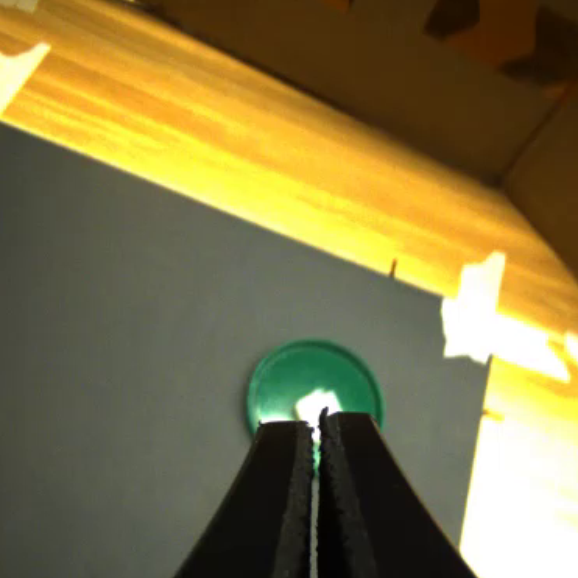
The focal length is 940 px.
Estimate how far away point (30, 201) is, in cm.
46.7
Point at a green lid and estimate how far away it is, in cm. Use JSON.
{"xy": [296, 370], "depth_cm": 47.4}
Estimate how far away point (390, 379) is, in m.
0.484
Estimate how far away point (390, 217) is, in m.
0.530
